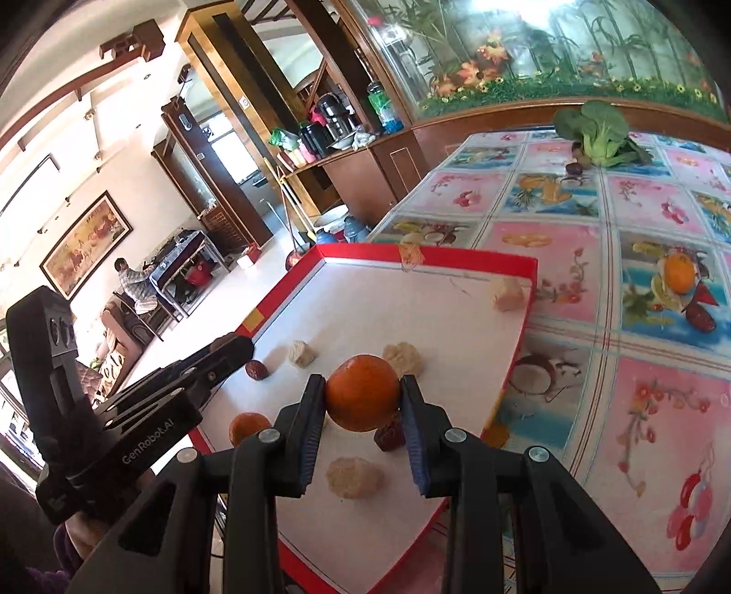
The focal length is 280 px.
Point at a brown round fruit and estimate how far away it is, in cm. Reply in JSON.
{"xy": [361, 390], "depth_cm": 10.5}
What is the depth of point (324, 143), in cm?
144.3
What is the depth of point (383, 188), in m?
1.42
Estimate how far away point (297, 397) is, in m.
0.21
